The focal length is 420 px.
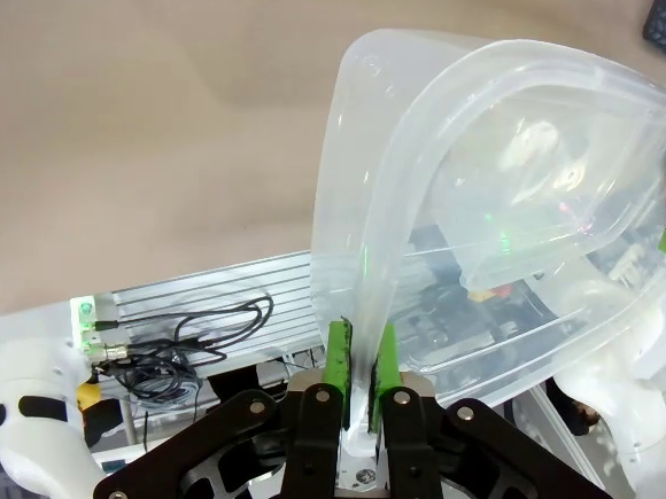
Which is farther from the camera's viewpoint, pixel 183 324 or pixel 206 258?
pixel 183 324

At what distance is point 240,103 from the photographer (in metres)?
0.261

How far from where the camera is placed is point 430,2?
0.255m

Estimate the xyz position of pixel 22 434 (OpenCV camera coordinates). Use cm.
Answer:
(-31.6, 18.8, 30.8)

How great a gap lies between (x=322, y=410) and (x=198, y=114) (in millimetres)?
217

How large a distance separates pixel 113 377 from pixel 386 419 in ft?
2.292

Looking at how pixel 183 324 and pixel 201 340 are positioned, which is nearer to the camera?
pixel 183 324

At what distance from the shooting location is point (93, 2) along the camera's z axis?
171mm

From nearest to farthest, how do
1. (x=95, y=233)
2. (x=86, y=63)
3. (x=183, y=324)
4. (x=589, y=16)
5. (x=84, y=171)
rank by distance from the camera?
(x=86, y=63)
(x=84, y=171)
(x=95, y=233)
(x=589, y=16)
(x=183, y=324)

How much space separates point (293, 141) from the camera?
0.303 m

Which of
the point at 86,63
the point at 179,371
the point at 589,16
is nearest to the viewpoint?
the point at 86,63

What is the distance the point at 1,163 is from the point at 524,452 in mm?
309

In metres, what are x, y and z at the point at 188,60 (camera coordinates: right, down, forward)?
(-0.087, -0.114, 0.224)

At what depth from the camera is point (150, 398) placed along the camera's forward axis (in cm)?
68.7

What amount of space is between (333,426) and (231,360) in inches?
28.73

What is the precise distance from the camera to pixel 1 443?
0.980ft

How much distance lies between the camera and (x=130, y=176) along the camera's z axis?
26.4cm

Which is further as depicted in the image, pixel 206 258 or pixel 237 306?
pixel 237 306

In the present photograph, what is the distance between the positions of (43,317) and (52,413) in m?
0.124

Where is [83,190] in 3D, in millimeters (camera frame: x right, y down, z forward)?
(-175, -41, 254)

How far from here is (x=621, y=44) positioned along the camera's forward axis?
0.356 metres

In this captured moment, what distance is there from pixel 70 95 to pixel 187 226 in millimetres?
144

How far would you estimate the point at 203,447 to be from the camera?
88 millimetres
